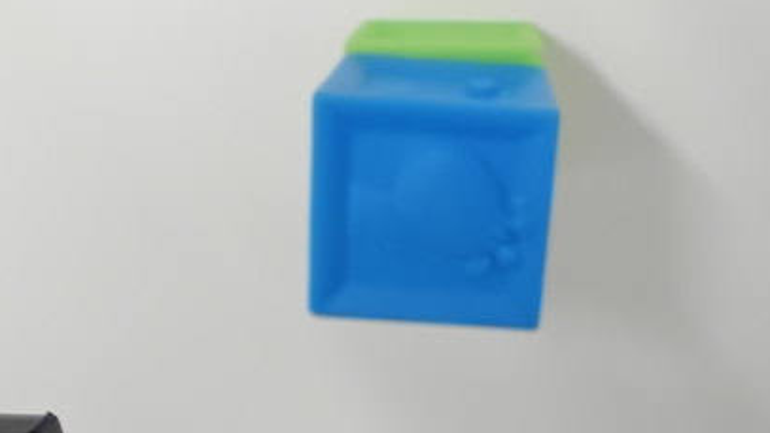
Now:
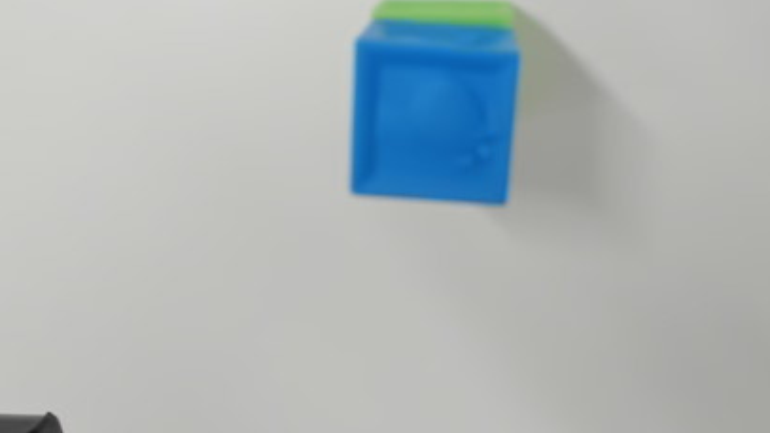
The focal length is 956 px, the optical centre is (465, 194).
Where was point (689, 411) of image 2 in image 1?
out of view
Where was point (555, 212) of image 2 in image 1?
[593, 300]
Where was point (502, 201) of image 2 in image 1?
[534, 324]
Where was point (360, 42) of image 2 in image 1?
[323, 98]
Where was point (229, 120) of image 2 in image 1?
[159, 183]
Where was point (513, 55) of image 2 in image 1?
[549, 114]
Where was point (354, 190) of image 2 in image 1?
[315, 310]
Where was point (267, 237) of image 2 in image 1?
[213, 335]
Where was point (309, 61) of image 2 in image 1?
[264, 105]
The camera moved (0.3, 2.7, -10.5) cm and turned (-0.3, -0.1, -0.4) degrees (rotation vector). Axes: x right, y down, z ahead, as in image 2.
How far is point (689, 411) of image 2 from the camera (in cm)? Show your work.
Match in image 1: out of view, so can't triangulate
Estimated depth ≈ 46.1 cm
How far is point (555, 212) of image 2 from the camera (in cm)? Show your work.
Match in image 1: (593, 300)
Lens distortion: small
Without the rotation = (593, 300) rotated by (0.3, 0.1, 0.4) degrees = (594, 296)
Parallax in y = 296 - 212 = 84 px
Pixels from centre = 296 - 194 = 102 px
Depth = (focal length × move down - pixels from centre × move ahead) / parallax = (956 × 2.7 - 102 × (-10.5)) / 84 = (2581.2 - (-1071)) / 84 = 3652.2 / 84 = 43.5 cm
